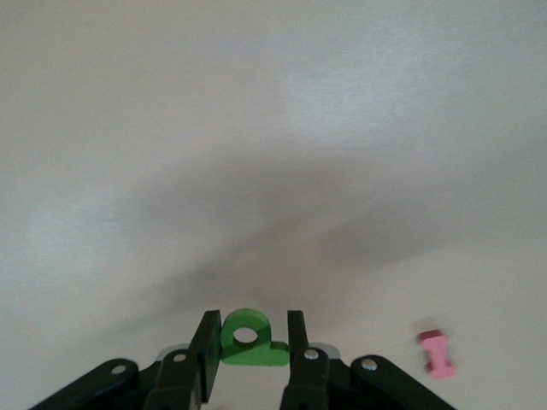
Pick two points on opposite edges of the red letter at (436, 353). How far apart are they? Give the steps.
Real size ≈ 3.4 cm
Endpoints: (430, 331), (443, 378)
Apparent size = √((443 - 430)² + (378 - 331)²) = 49 px
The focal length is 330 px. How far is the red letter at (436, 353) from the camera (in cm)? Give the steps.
Depth = focal length · real size / apparent size = 330 · 3.4 / 49 = 22.9 cm
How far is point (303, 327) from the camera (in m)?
0.137
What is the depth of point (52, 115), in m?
0.219
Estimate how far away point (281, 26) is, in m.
0.193
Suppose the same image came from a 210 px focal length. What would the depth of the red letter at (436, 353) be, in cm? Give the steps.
Depth = focal length · real size / apparent size = 210 · 3.4 / 49 = 14.6 cm
